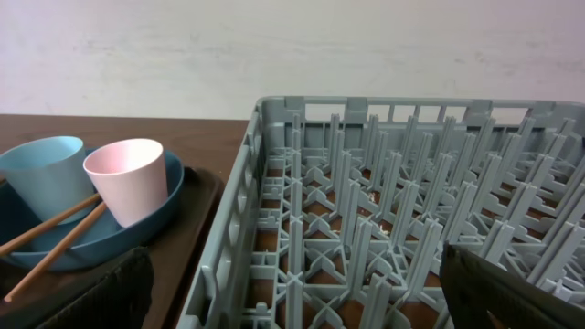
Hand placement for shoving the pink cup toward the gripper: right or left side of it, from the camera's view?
Left
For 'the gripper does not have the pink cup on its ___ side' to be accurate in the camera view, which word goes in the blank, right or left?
Right
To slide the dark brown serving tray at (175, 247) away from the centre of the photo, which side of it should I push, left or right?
Right
